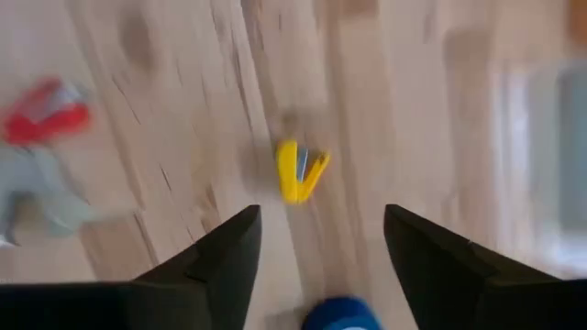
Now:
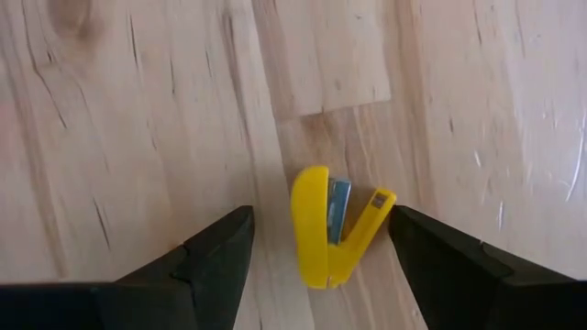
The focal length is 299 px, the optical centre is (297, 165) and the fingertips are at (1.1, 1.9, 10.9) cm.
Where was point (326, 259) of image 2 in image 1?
[296, 190]
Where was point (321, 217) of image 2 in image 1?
[293, 170]
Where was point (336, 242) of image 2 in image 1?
[301, 181]
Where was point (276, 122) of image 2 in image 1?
[265, 115]
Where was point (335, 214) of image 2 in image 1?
[299, 165]
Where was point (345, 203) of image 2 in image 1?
[305, 160]
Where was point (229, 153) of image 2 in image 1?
[239, 134]
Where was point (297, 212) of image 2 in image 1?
[281, 168]
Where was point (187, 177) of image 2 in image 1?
[215, 148]
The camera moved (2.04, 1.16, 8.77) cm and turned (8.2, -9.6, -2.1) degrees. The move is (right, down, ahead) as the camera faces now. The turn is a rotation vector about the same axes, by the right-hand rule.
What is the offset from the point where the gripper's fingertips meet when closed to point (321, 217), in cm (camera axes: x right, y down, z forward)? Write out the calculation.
Same point in image 1: (293, 170)
Lens distortion: small
With the camera's turn undone = (293, 170) rotated by (-8.2, 9.6, 2.1) degrees = (343, 214)
Parallax in x = 343 - 321 = 22 px
Pixels from centre = 343 - 297 = 46 px
Depth = (focal length × move right - pixels from centre × move ahead) / parallax = (299 × 2.04 - 46 × 8.77) / 22 = (609.96 - 403.42) / 22 = 206.54 / 22 = 9.4 cm
Right of the camera = (x - centre x) × depth / focal length = (321 - 297) × 9.4 / 299 = 0.8 cm
Down from the camera = (y - centre y) × depth / focal length = (217 - 165) × 9.4 / 299 = 1.6 cm
From the fingertips = (right, down, depth) - fingertips = (0.8, 1.6, 9.4) - (1.1, 1.9, 10.9) = (-0.3, -0.3, -1.5) cm
Would closing now pinch that exact spot? yes
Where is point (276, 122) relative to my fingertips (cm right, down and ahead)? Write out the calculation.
Same point in image 1: (265, 115)
Lens distortion: small
With the camera's turn undone = (265, 115) rotated by (-8.2, 9.6, 2.1) degrees = (316, 158)
Parallax in x = 316 - 276 = 40 px
Pixels from centre = 316 - 297 = 19 px
Depth = (focal length × move right - pixels from centre × move ahead) / parallax = (299 × 2.04 - 19 × 8.77) / 40 = (609.96 - 166.63) / 40 = 443.33 / 40 = 11.1 cm
Right of the camera = (x - centre x) × depth / focal length = (276 - 297) × 11.1 / 299 = -0.8 cm
Down from the camera = (y - centre y) × depth / focal length = (122 - 165) × 11.1 / 299 = -1.6 cm
From the fingertips = (right, down, depth) - fingertips = (-0.8, -1.6, 11.1) - (1.1, 1.9, 10.9) = (-1.9, -3.5, 0.2) cm
Would closing now pinch that exact spot? no
